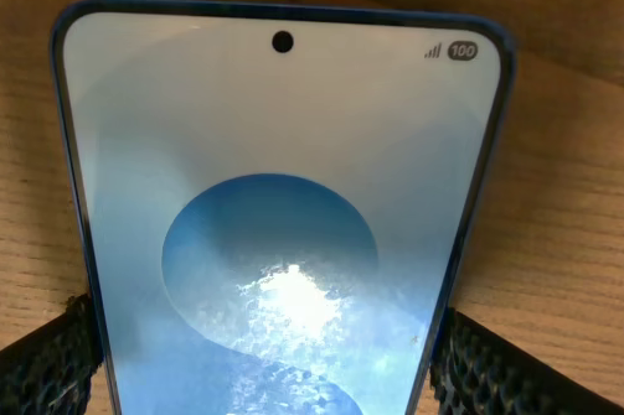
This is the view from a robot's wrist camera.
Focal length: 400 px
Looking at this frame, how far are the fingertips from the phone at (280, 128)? 5.2 centimeters
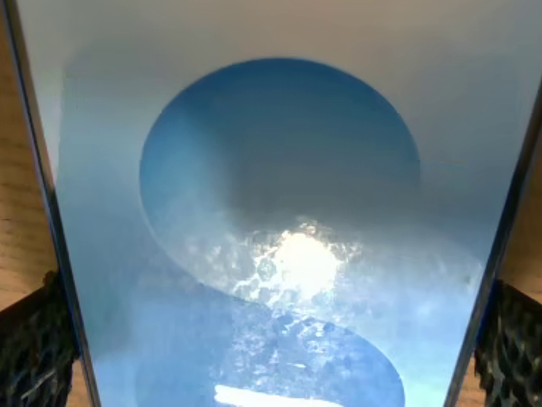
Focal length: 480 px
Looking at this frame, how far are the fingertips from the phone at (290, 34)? 5.7 centimeters
